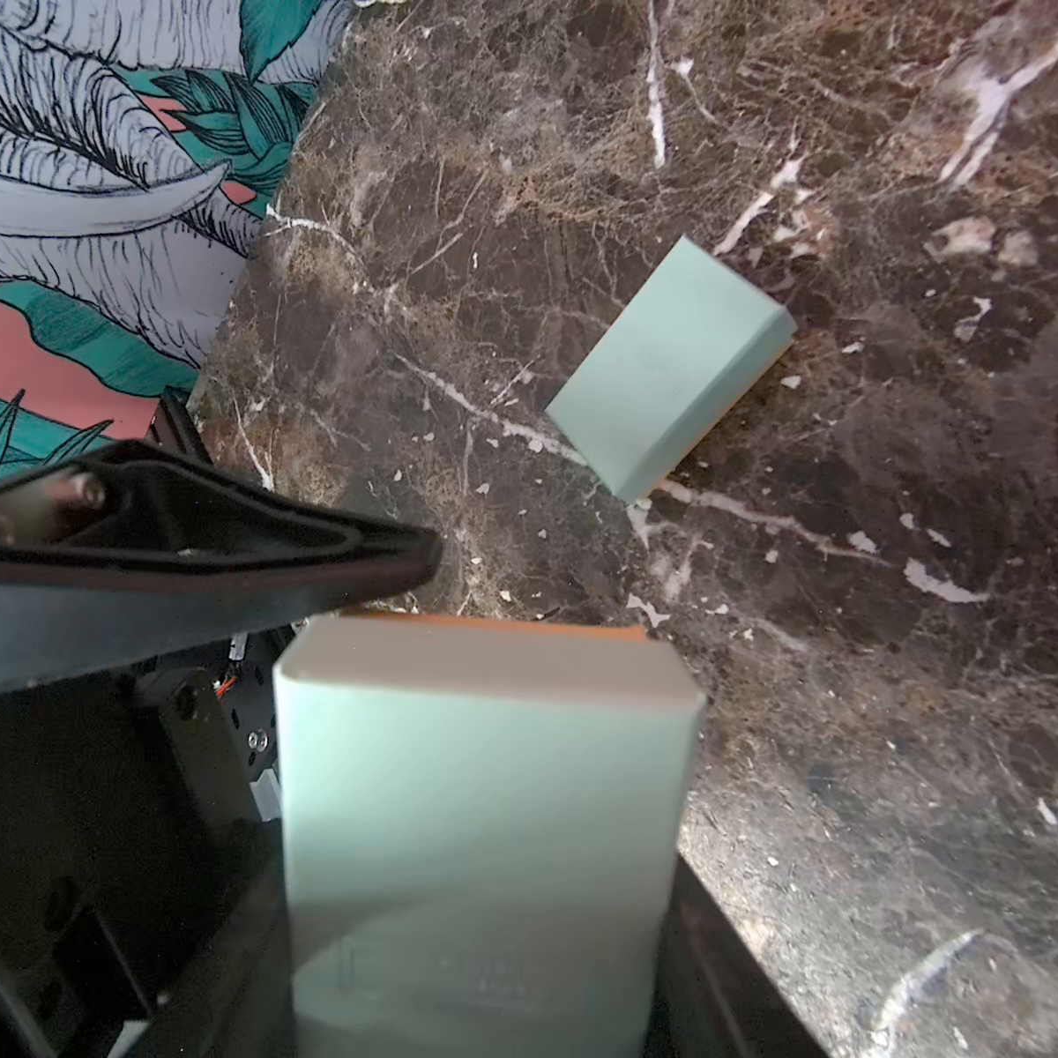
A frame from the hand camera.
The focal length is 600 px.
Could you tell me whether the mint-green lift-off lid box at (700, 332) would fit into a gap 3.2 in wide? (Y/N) Y.
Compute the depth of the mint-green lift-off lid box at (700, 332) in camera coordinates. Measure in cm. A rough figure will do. 21
